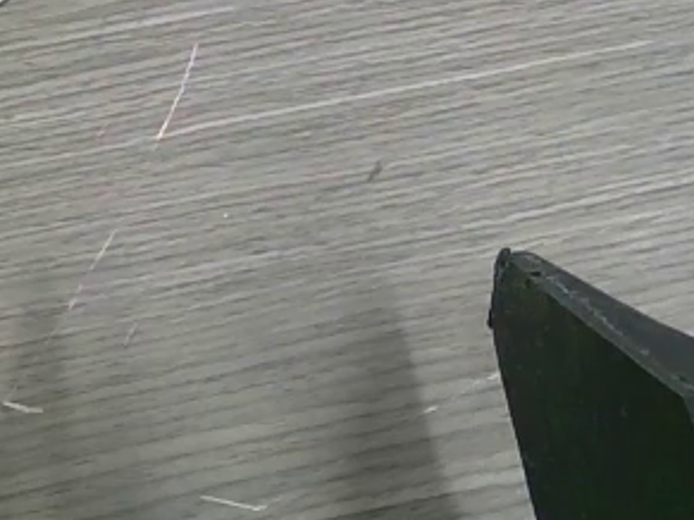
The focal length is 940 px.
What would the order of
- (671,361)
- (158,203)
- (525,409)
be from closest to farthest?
(671,361) < (525,409) < (158,203)

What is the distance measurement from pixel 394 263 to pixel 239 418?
4.8cm

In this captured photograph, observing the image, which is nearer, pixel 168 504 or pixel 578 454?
pixel 578 454

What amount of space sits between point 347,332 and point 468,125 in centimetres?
5.9

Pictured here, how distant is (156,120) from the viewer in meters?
0.216

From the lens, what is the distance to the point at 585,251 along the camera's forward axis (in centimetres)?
21.4

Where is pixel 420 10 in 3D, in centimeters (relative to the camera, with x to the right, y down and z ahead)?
(1.9, -6.3, 23.5)

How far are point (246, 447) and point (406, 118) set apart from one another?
85mm

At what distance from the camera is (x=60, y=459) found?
186 millimetres

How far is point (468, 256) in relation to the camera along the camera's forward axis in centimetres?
21.1

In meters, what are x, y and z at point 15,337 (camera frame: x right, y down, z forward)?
(-0.070, 0.017, 0.194)

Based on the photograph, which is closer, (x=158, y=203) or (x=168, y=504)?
(x=168, y=504)

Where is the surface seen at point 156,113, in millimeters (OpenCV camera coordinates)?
(-45, -35, 217)

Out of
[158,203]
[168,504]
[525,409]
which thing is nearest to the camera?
[525,409]

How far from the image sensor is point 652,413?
3.91 inches

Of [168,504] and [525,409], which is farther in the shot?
[168,504]

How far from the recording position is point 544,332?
0.427 ft

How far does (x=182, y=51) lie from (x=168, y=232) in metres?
0.049

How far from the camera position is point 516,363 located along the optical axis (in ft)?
0.472

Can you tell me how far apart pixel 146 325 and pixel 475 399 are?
70 millimetres

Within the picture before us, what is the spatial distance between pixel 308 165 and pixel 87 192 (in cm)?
5.1

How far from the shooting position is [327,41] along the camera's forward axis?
0.229 m

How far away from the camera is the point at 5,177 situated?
0.207 m
